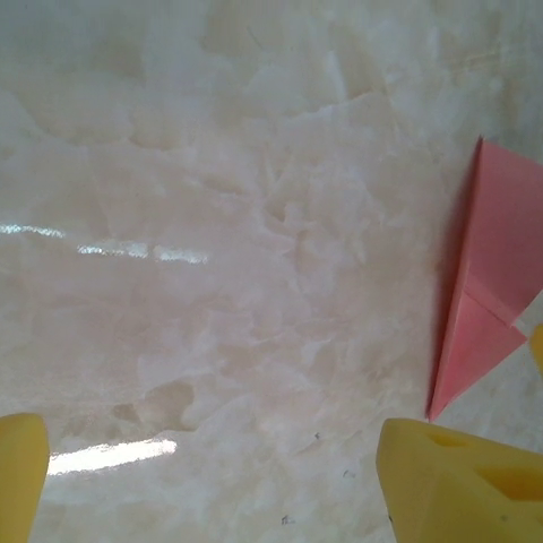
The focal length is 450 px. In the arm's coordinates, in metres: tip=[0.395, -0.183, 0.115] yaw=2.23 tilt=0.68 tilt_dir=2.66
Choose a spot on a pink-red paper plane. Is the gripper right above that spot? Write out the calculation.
Pink-red paper plane: at (523, 229)
Spot straight below the gripper: (65, 325)
Offset right in the picture: about 0.305 m
Offset up in the picture: about 0.028 m
Picture right, in the arm's axes = (cos(yaw), sin(yaw)) = (cos(2.23), sin(2.23)) = (-0.612, 0.790)
Picture up, in the arm's axes = (-sin(yaw), cos(yaw)) = (-0.790, -0.612)
Move = offset right * picture right + offset up * picture up = 0.305 * (-0.612, 0.790) + 0.028 * (-0.790, -0.612) = (-0.209, 0.224) m
New position = tip + move = (0.395, -0.183) + (-0.209, 0.224) = (0.186, 0.041) m
Distance to move = sqrt((-0.209)^2 + 0.224^2) = 0.306 m
Lined up (within 0.02 m)? 0.306 >= 0.02, so no
